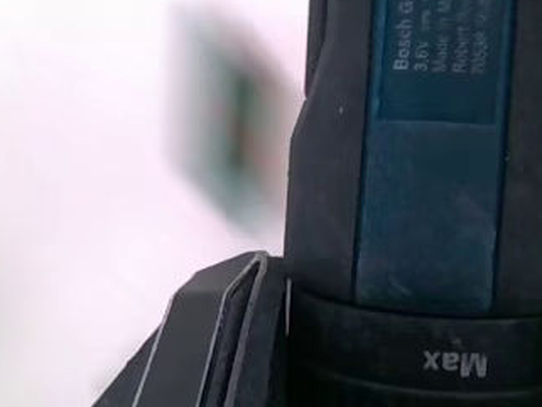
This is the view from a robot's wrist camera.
I'm wondering how far the spot at column 247, row 137 is from the spot at column 377, row 267.
Options: 66 mm | 140 mm
140 mm
quick check: the spot at column 247, row 137 or the spot at column 370, row 142 closer to cam?
Options: the spot at column 247, row 137 | the spot at column 370, row 142
the spot at column 370, row 142
Estimate how far from the lens the spot at column 333, row 205 is.
Options: 40 mm | 21 mm | 11 mm | 76 mm
76 mm
What's the distance from my viewpoint to the spot at column 449, row 9?
Options: 16 mm | 8 mm | 34 mm | 70 mm
70 mm
Tell me the distance from the viewpoint to the spot at column 176, row 392.
Options: 64 mm | 128 mm
64 mm
